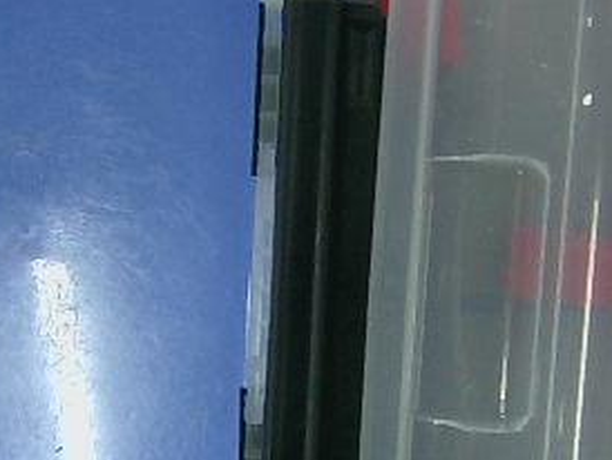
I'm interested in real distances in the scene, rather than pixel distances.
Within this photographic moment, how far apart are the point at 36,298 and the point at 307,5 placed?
0.787 feet

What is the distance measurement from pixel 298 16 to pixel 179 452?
0.26m

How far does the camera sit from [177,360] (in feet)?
1.61

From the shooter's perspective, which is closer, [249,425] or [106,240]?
[249,425]

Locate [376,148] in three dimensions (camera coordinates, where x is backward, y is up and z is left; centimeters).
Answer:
(-32.7, 2.6, -2.2)

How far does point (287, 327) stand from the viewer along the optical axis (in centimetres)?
31.9

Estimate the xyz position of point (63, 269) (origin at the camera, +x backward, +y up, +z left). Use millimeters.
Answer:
(-489, -19, 116)

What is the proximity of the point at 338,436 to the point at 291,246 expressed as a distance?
2.47 inches

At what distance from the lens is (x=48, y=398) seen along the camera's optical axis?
492mm

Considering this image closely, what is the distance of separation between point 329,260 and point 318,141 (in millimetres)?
37

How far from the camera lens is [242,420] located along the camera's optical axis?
0.34 m

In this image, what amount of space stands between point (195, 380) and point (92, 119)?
0.13m

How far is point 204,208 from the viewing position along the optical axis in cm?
48.8

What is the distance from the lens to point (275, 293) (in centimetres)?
31.9

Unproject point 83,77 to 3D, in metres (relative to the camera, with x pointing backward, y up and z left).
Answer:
(-0.484, 0.072, 0.104)

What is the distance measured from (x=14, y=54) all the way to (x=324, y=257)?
9.26 inches

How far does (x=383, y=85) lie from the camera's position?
0.33 m

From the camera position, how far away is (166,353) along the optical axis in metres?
0.49

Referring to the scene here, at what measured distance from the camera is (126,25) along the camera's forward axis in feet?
1.58
